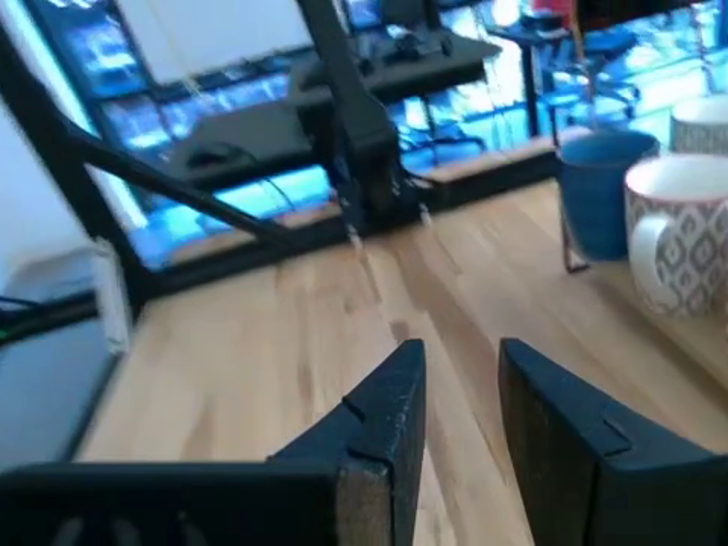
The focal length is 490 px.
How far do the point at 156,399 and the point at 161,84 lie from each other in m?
3.197

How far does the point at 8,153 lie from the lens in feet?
10.451

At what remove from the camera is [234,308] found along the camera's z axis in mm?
655

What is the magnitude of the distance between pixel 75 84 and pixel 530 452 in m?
3.870

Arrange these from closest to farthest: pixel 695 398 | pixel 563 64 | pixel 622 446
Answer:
pixel 622 446 → pixel 695 398 → pixel 563 64

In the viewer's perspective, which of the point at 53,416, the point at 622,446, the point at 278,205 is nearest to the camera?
the point at 622,446

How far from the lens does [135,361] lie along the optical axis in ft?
2.000

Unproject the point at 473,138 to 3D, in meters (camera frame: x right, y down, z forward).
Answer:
(0.763, -0.925, 3.332)

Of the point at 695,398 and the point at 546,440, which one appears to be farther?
the point at 695,398

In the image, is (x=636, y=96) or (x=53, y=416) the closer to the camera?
(x=53, y=416)

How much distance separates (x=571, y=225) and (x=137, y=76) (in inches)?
136.72

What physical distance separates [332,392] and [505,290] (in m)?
0.213

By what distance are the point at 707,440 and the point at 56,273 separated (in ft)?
12.158

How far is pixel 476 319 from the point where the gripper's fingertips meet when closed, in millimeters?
403

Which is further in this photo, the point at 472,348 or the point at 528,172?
the point at 528,172

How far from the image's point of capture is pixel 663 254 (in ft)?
1.050

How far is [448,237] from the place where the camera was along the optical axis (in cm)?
65.9

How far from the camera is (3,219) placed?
10.989 ft

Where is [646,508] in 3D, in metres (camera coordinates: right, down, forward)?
(0.029, 0.025, 0.048)

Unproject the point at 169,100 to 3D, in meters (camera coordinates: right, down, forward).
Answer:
(-1.239, -1.107, 3.309)

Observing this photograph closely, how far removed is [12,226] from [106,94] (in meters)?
1.033

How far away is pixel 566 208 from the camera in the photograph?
1.438 ft

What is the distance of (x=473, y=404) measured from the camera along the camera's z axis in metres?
0.405

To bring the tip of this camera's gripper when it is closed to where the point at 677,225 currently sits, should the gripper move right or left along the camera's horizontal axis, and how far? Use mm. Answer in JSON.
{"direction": "right", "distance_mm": 186}

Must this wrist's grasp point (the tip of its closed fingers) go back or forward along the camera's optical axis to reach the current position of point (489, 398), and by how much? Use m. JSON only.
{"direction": "forward", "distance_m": 0.299}

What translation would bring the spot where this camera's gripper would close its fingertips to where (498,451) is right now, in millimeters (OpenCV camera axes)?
(79, 115, 253)

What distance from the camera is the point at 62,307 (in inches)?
29.50
